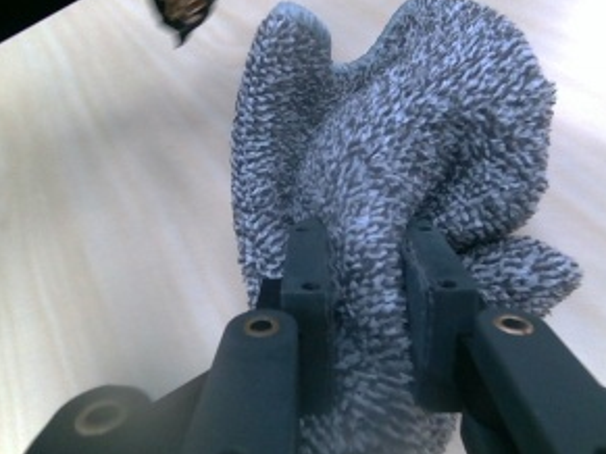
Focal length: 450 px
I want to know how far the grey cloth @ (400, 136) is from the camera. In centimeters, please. 9.3 centimeters.
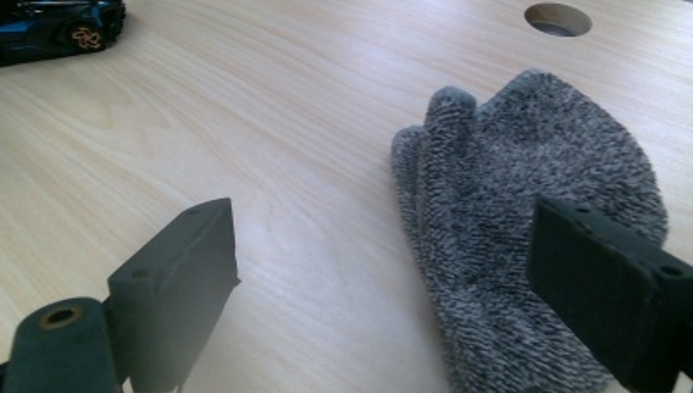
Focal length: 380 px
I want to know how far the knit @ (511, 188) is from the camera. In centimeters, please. 14.9 centimeters.
